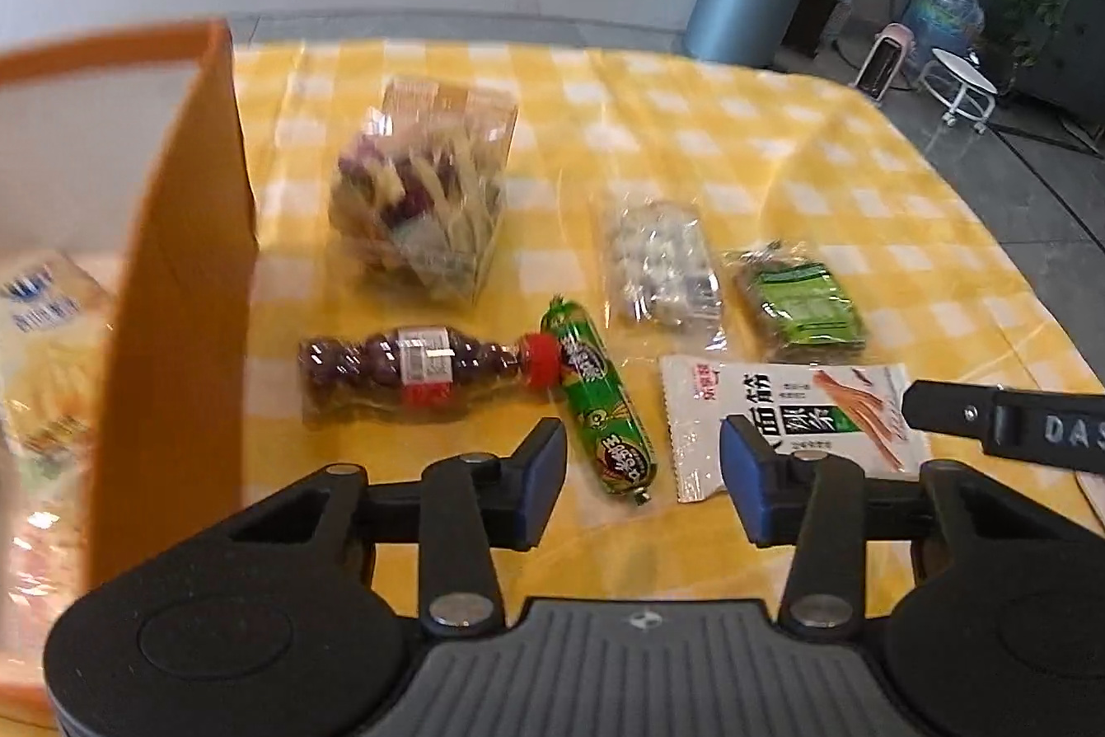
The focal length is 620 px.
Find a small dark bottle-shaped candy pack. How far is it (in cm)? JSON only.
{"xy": [411, 364], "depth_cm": 20.2}
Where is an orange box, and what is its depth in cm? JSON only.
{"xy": [179, 246], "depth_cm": 13.1}
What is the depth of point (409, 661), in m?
0.051
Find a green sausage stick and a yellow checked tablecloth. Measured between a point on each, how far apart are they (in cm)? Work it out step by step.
Green sausage stick: at (603, 406), depth ≈ 22.4 cm
Yellow checked tablecloth: at (805, 129), depth ≈ 47.0 cm
Offset across the image ≈ 22.2 cm
Depth offset = 47.0 - 22.4 = 24.6 cm
Total distance = √(offset across the image² + depth offset²) = √(22.2² + 24.6²) = 33.1 cm
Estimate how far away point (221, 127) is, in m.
0.169
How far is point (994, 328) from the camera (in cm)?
37.1
